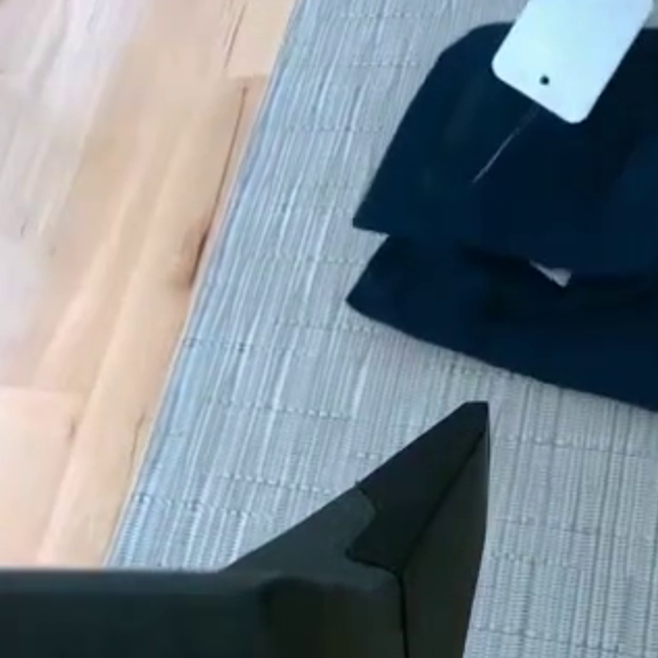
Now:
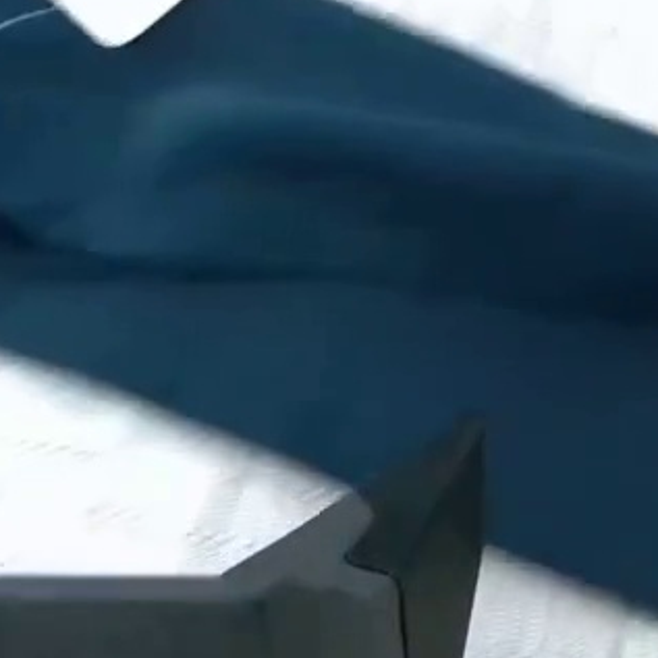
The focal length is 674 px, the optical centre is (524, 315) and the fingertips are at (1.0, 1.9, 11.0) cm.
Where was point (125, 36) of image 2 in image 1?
[585, 111]
